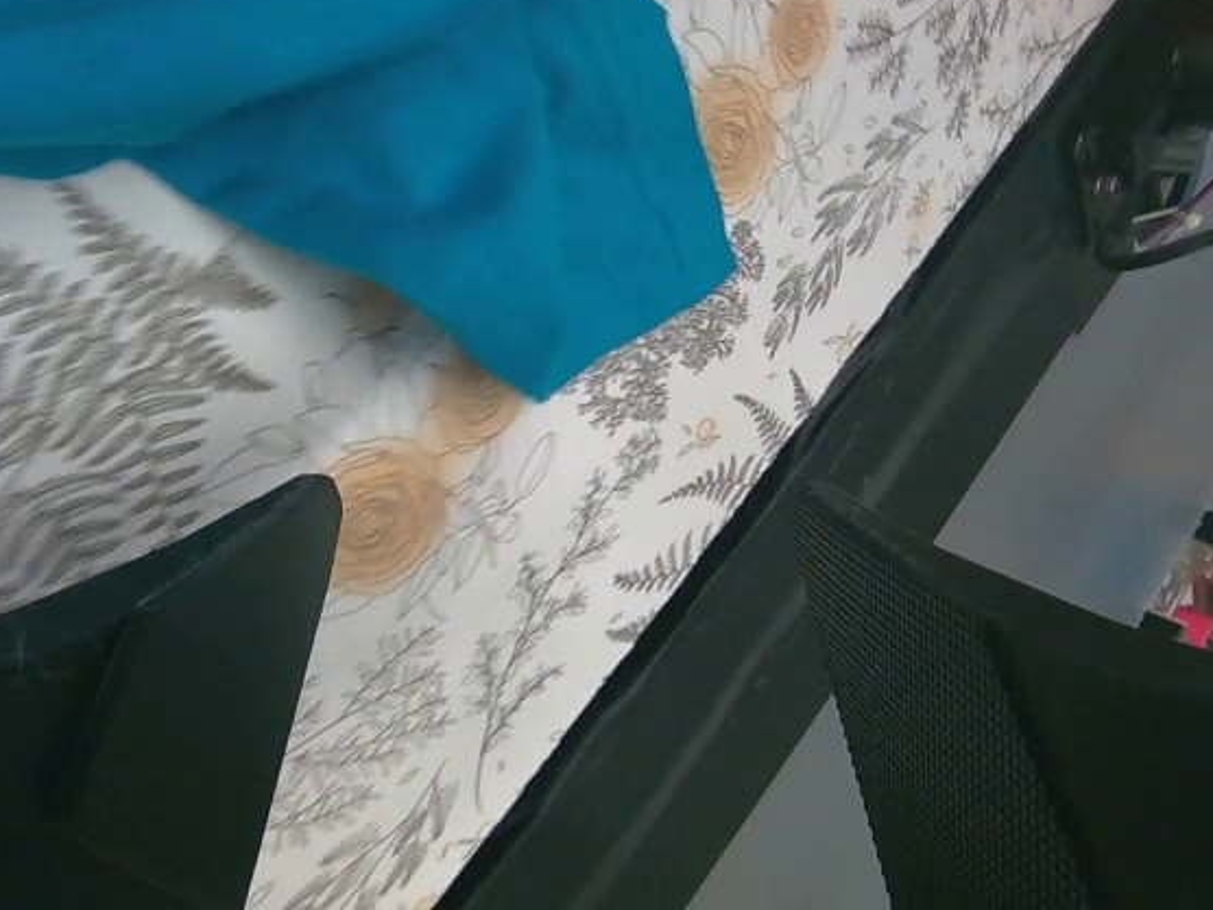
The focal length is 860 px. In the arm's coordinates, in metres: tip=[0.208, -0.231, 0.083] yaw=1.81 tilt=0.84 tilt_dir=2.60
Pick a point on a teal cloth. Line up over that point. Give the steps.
Teal cloth: at (441, 173)
Going straight down, the gripper lands at: (375, 393)
Offset right in the picture ≈ 0.002 m
Offset up in the picture ≈ 0.053 m
Picture right, in the arm's axes = (cos(yaw), sin(yaw)) = (cos(1.81), sin(1.81)) = (-0.237, 0.972)
Picture up, in the arm's axes = (-sin(yaw), cos(yaw)) = (-0.972, -0.237)
Move = offset right · picture right + offset up · picture up = 0.002 · (-0.237, 0.972) + 0.053 · (-0.972, -0.237) = (-0.052, -0.011) m
Goal = tip + move = (0.208, -0.231) + (-0.052, -0.011) = (0.156, -0.242) m
Length of the move = √((-0.052)² + (-0.011)²) = 0.053 m
Already lined up (within 0.02 m)? 0.053 ≥ 0.02, so no
